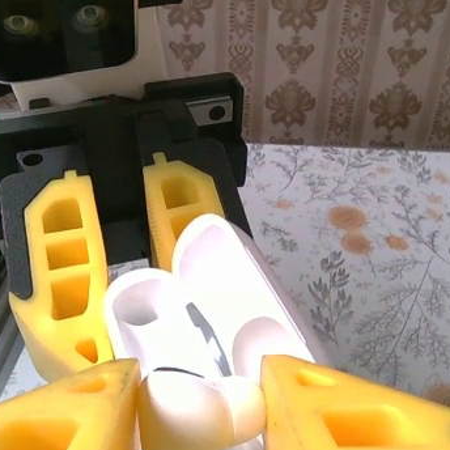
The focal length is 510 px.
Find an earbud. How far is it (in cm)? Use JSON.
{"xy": [194, 416], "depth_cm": 8.2}
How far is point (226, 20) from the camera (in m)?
0.651
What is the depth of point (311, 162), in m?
0.617
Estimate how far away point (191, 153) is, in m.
0.156
